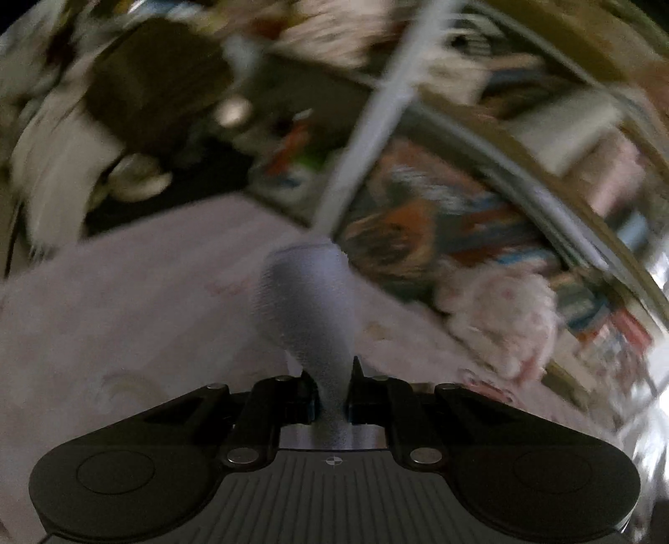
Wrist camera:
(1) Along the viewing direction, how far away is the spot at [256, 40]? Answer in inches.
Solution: 19.0 inches
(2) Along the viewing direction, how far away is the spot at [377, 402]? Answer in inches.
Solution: 3.8 inches
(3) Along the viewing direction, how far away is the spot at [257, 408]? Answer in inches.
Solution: 3.2 inches
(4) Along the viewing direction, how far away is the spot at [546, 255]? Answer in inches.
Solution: 20.0 inches
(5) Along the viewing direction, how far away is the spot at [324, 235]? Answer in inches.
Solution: 21.3 inches
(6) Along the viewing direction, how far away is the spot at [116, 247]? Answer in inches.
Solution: 12.0 inches
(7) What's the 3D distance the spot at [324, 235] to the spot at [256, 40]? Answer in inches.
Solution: 17.7 inches
